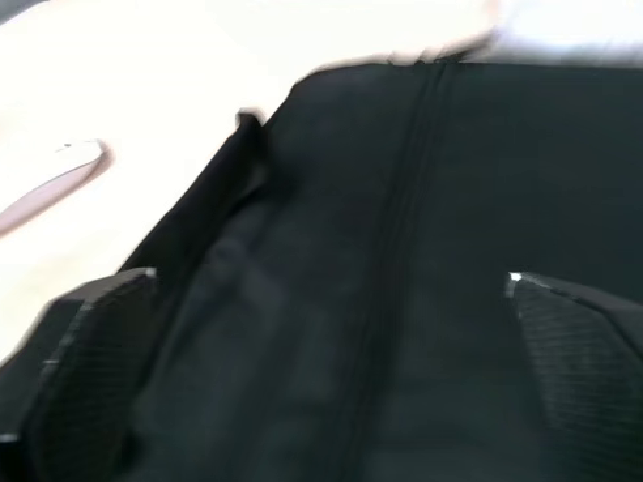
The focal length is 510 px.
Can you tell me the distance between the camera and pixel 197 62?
0.406 meters

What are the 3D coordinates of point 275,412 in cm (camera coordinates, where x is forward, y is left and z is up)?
(16.1, 1.5, -5.4)

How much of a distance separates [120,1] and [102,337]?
0.589 meters

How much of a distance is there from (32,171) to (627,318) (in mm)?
356

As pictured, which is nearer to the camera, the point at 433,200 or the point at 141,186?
the point at 433,200

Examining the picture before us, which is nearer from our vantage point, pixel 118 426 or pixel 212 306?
pixel 118 426

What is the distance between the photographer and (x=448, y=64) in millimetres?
267

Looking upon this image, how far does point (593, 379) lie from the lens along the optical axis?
78mm

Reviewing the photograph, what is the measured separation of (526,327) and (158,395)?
0.125 meters

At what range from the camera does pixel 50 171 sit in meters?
0.328

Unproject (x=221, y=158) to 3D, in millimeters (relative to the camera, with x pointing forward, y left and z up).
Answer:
(242, 48, 39)

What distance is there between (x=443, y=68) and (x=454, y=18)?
131 millimetres

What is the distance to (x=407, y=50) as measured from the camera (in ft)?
1.154

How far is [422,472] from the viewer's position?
14.3 centimetres

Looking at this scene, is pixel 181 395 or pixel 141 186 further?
pixel 141 186

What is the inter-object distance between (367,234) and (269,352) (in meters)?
0.060

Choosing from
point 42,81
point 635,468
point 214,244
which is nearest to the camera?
point 635,468

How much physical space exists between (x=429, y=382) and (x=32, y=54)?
0.540m

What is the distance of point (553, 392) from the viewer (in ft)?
0.291

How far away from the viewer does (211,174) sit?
238mm

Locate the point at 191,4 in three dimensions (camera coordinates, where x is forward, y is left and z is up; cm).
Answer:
(49.6, 12.9, 23.4)

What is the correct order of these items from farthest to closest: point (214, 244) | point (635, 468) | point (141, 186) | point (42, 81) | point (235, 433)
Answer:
point (42, 81), point (141, 186), point (214, 244), point (235, 433), point (635, 468)

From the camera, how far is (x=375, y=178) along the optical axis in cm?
21.9
